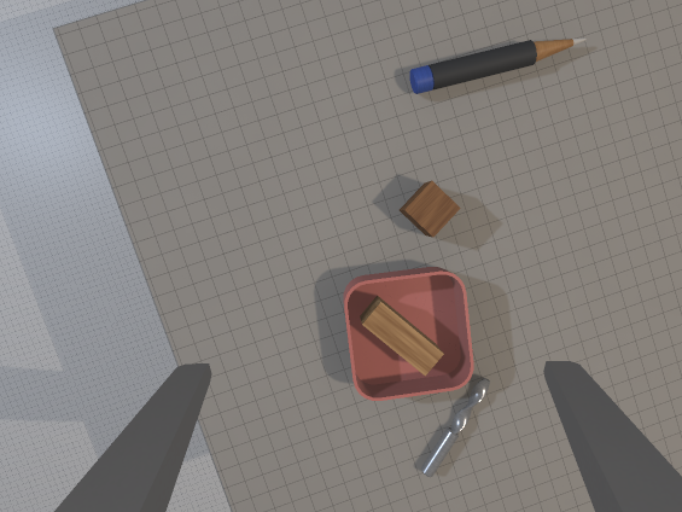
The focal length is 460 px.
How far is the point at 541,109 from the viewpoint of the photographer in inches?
13.97

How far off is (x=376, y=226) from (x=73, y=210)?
0.869 metres

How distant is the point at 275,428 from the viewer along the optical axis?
37.4 centimetres

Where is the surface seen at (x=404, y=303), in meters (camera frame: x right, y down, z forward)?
(0.051, 0.037, 0.364)

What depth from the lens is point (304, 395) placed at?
1.220 feet

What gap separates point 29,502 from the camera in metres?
1.051

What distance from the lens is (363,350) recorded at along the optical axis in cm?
36.6

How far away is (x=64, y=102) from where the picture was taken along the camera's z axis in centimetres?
97.5

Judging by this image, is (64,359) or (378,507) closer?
(378,507)

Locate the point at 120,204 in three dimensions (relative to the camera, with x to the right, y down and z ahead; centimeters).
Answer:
(-16.6, -3.9, 35.5)

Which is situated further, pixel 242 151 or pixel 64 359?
pixel 64 359

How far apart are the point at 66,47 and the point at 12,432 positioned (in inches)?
39.50

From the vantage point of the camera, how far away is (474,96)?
0.353 m

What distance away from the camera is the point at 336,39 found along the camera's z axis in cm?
34.7

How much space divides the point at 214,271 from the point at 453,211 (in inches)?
7.34

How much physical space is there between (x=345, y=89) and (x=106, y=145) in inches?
7.25

